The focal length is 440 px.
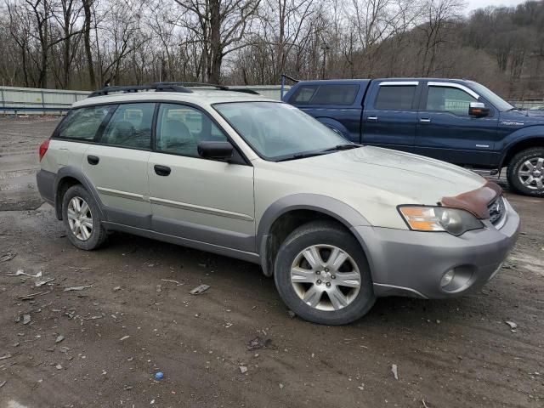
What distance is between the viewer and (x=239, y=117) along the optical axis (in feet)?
12.3

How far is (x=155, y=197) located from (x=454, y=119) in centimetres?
559

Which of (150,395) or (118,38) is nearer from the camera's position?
(150,395)

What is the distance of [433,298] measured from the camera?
110 inches

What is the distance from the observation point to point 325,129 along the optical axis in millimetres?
4430

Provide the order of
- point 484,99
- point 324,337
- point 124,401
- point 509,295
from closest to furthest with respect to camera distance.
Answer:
point 124,401 < point 324,337 < point 509,295 < point 484,99

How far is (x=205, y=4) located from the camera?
21.9 meters

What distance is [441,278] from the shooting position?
2709 millimetres

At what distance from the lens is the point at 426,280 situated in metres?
2.72

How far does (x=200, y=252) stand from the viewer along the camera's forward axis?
4664 mm

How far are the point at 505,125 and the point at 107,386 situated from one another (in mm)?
7043

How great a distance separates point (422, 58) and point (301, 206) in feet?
146

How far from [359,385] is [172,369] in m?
1.13

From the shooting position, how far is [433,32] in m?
43.2

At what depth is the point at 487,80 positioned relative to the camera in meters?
48.6

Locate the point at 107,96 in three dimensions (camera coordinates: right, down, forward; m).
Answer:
(-1.76, -1.15, 4.70)

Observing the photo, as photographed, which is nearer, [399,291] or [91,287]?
[399,291]

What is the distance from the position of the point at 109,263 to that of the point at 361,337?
266 centimetres

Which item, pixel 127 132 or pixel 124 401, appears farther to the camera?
pixel 127 132

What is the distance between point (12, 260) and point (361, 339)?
358cm

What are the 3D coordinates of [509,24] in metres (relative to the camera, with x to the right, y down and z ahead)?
(38.47, -29.11, 70.88)

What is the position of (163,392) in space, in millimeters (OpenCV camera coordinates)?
(-612, 1063, 2471)

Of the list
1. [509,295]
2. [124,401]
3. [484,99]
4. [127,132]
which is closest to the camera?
[124,401]
